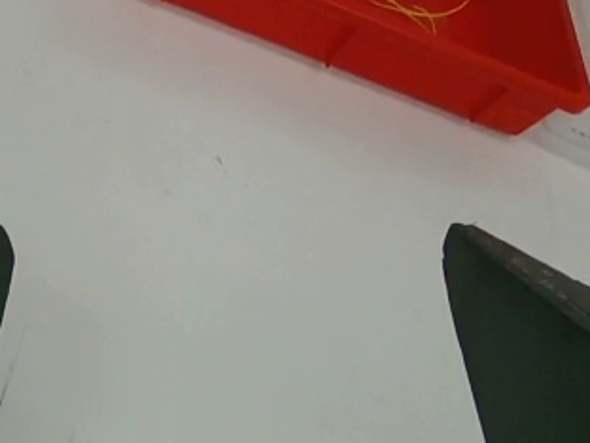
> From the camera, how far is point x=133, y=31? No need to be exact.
About 54 centimetres.
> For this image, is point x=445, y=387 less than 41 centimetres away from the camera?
No.
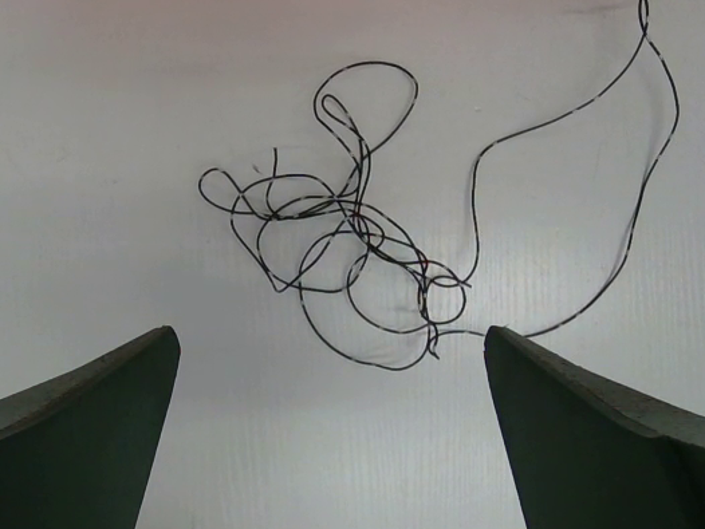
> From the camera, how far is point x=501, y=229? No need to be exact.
About 31 centimetres.
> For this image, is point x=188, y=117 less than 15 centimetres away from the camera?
No.
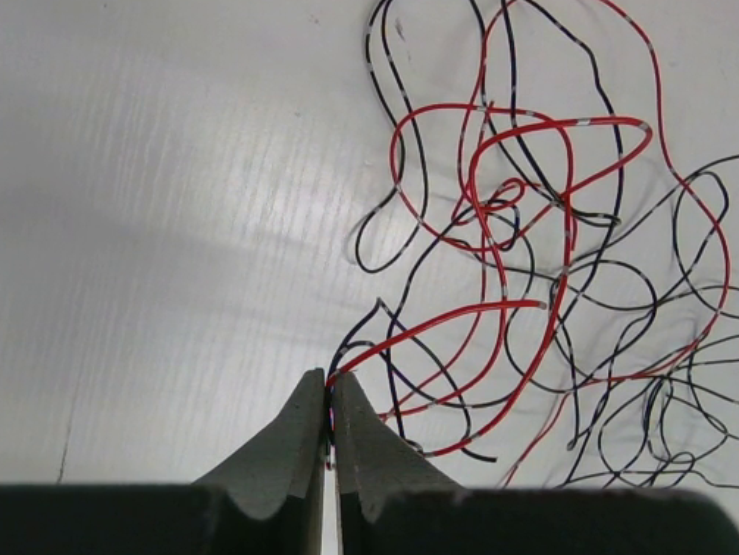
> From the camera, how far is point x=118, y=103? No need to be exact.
About 20 centimetres.
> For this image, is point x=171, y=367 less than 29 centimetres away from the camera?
Yes.
